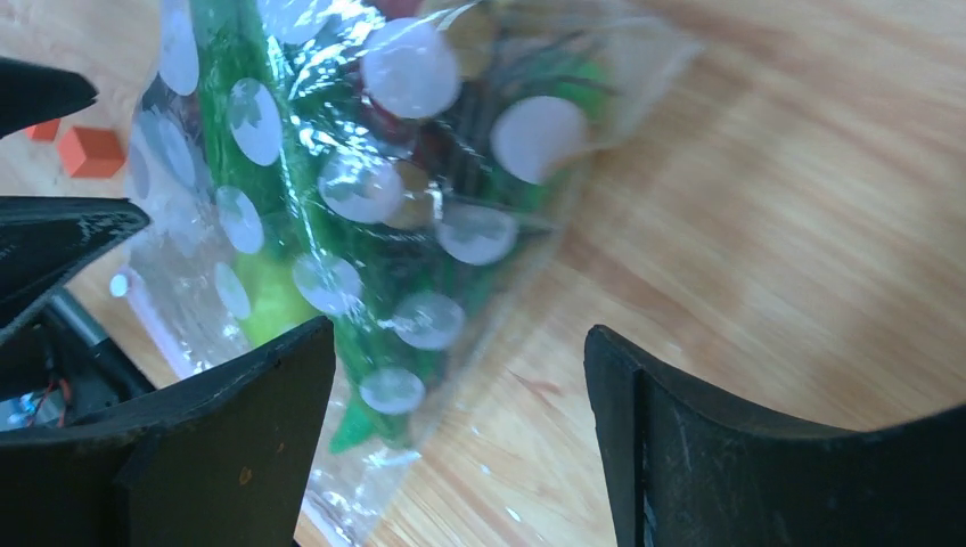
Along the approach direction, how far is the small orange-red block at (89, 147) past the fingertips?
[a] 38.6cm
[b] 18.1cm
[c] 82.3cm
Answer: b
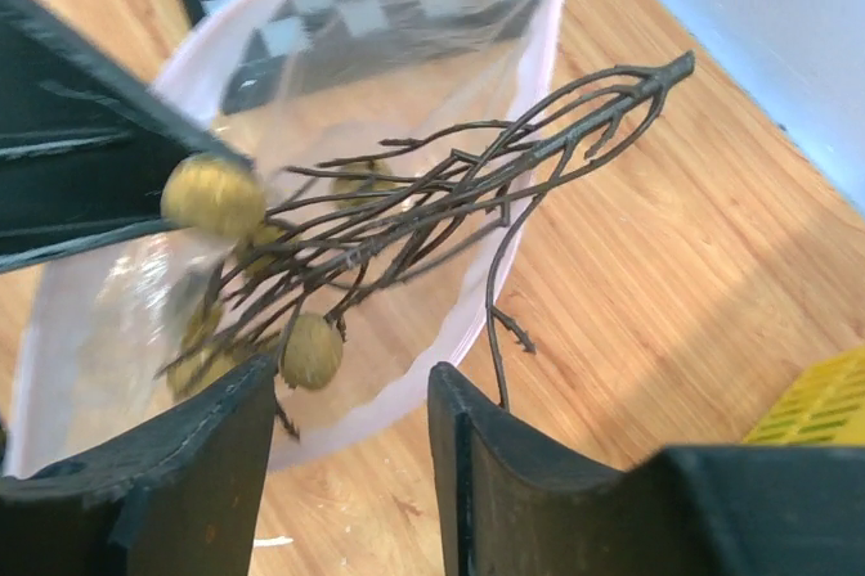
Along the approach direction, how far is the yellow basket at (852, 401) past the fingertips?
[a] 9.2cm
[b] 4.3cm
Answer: a
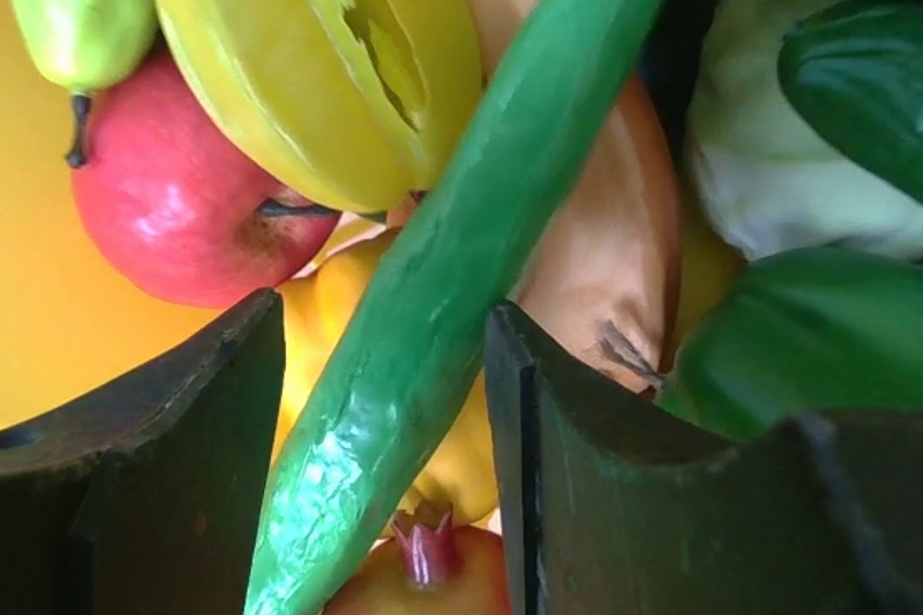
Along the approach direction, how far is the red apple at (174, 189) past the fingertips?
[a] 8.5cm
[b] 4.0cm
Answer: b
